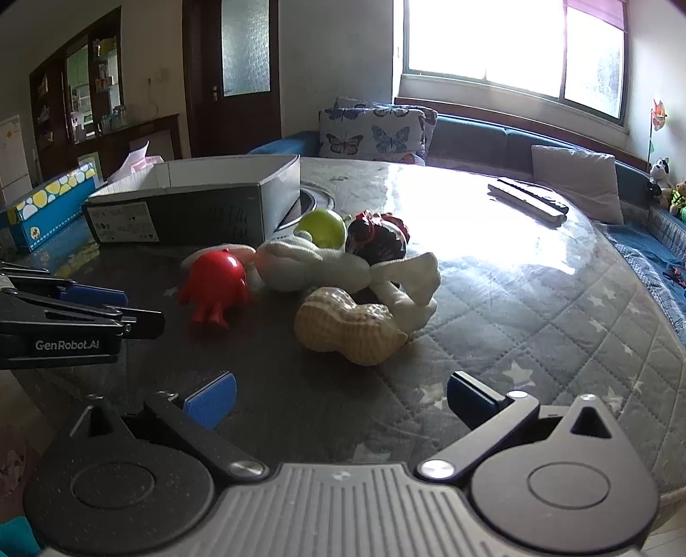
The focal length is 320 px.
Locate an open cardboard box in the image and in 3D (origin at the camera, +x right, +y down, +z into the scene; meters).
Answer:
(188,202), at (-0.174, -0.087, 0.333)

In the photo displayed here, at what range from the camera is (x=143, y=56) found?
197.0cm

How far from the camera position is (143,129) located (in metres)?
2.01

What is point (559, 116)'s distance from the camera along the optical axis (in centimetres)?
198.2

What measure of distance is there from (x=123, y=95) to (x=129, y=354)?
10.786ft

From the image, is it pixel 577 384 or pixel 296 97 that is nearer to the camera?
pixel 577 384

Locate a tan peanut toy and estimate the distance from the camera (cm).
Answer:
(346, 327), 20.1 cm

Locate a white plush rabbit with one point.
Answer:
(324, 266)

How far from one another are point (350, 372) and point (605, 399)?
0.20m

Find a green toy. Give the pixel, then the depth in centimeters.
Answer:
[322,226], 30.7 centimeters

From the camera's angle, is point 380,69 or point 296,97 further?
point 296,97

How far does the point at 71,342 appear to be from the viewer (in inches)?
3.85

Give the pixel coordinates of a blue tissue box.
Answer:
[43, 207]

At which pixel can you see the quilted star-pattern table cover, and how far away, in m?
[539, 307], 0.269 m

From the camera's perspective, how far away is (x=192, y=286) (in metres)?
0.24

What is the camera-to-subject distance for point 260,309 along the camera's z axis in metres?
0.27

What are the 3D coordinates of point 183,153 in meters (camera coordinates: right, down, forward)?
(-1.368, -1.096, 2.435)

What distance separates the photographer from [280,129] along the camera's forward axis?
2155 millimetres

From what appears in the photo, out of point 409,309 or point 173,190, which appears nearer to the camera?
point 409,309

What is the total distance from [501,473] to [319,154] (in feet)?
6.26

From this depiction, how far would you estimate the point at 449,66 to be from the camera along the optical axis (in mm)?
2233

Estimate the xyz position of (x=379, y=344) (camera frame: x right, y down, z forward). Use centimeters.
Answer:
(2.2, 4.0, 19.4)

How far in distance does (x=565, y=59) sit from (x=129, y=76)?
3.86 meters
